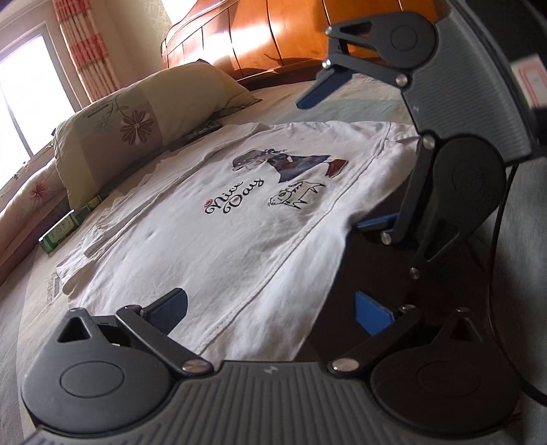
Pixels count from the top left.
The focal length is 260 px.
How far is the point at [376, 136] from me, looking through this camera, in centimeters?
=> around 27.9 centimeters
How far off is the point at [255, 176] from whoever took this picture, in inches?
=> around 12.6 inches
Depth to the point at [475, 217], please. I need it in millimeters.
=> around 90 millimeters
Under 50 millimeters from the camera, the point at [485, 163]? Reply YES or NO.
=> NO
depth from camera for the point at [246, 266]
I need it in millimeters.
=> around 207 millimeters
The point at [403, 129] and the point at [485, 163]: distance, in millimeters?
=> around 219 millimeters
